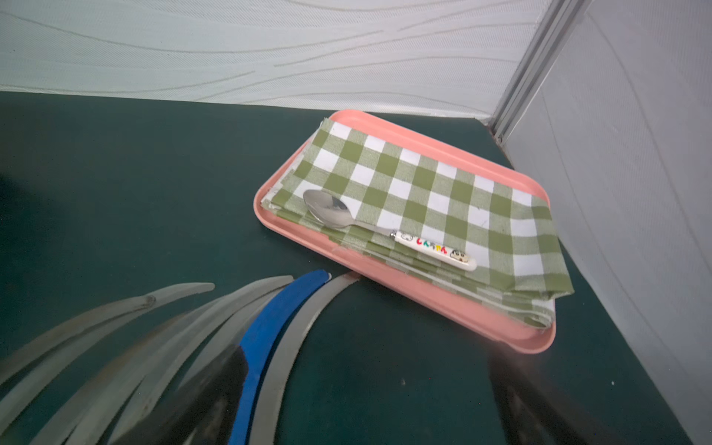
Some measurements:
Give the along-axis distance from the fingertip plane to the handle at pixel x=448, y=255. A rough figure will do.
14 centimeters ahead.
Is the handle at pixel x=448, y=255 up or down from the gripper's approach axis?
The gripper should go down.
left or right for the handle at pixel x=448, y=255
The handle at pixel x=448, y=255? right.
